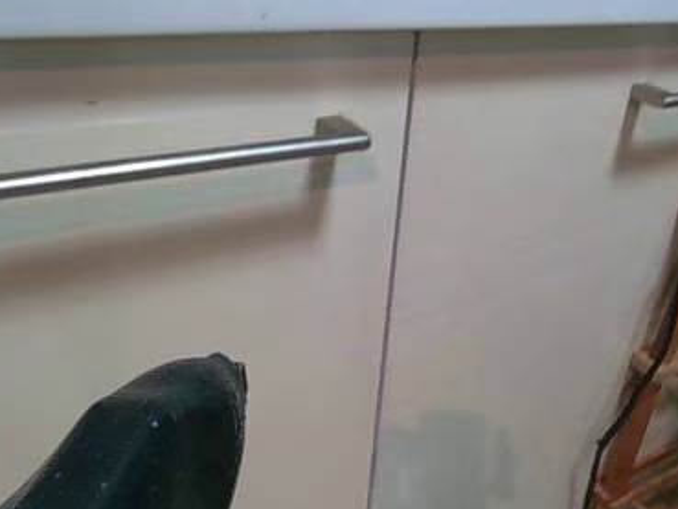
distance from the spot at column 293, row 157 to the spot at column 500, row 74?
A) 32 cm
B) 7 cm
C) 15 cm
C
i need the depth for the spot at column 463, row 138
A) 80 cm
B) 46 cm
B
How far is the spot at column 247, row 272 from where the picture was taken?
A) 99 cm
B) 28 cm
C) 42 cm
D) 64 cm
C
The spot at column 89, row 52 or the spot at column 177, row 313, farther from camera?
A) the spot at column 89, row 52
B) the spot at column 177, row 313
B
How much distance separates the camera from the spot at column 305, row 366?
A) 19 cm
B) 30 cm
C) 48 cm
C
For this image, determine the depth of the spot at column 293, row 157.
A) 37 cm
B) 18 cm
A
